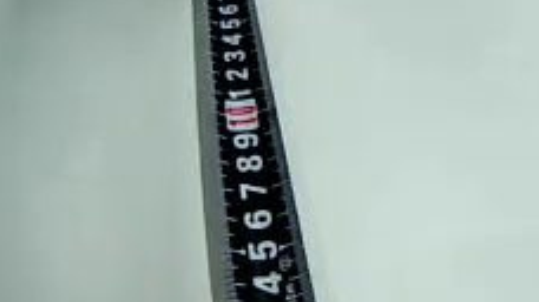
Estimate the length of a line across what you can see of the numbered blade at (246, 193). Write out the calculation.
True span ≈ 2.5 cm
Edge pixels: (208, 201), (290, 184)
Span in the image = √((290 − 208)² + (201 − 184)²) = 84 px
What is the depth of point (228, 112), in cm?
17.2
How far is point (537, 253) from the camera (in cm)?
14.7
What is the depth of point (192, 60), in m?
0.202
